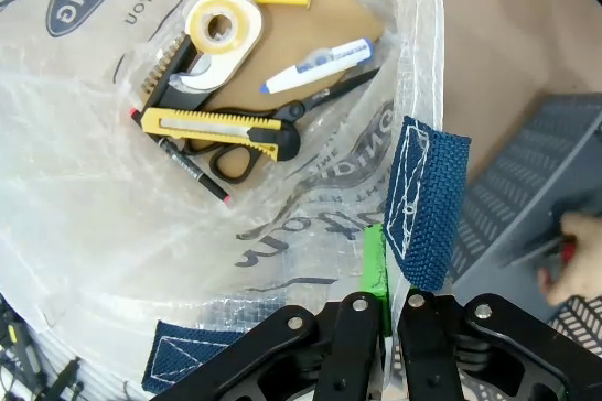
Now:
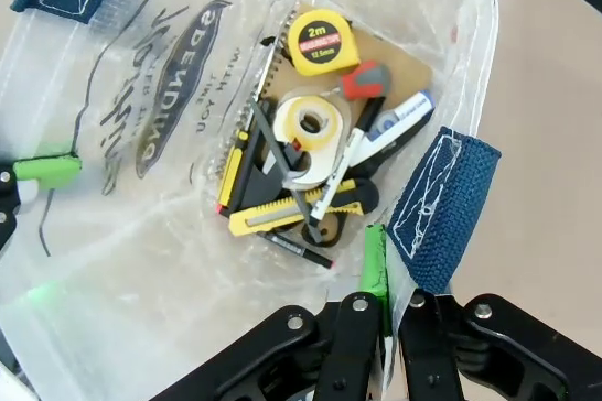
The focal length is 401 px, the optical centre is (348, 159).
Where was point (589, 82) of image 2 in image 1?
[569, 55]
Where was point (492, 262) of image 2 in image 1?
hidden
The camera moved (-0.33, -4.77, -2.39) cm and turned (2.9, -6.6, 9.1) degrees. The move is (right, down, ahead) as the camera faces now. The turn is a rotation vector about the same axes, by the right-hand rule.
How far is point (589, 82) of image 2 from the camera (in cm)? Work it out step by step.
Match in image 1: (569, 55)
Lens distortion: too large to triangulate
Depth ≈ 37.5 cm
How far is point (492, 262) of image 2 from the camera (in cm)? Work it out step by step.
Match in image 1: hidden, so can't triangulate
Depth ≈ 41.1 cm
